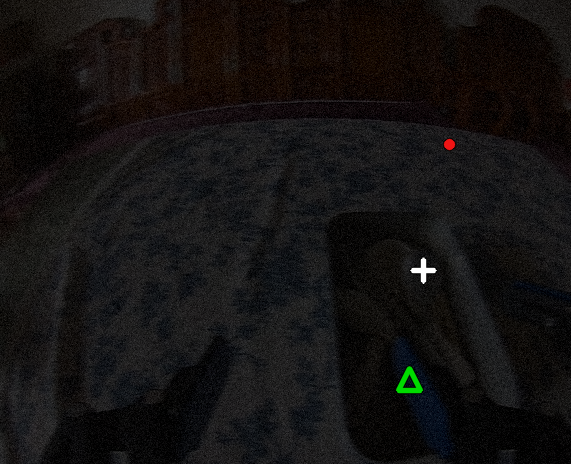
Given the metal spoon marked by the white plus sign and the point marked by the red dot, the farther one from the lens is the point marked by the red dot.
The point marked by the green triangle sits 88 mm from the camera.
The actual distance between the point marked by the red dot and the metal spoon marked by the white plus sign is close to 424 mm.
